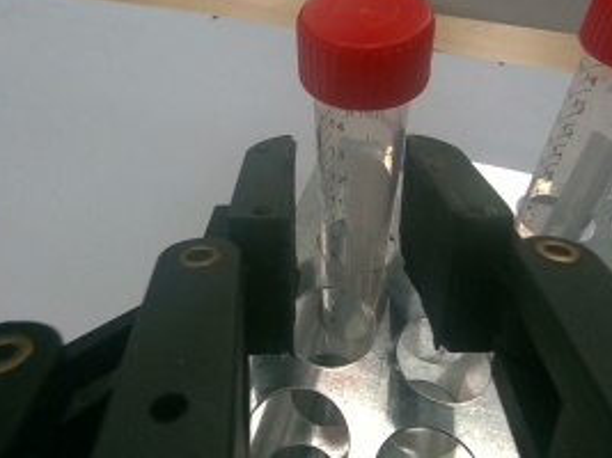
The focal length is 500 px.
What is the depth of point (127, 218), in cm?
21.9
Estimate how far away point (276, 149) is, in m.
0.102
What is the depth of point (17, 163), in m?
0.243
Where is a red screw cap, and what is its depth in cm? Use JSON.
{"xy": [365, 21], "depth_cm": 6.5}
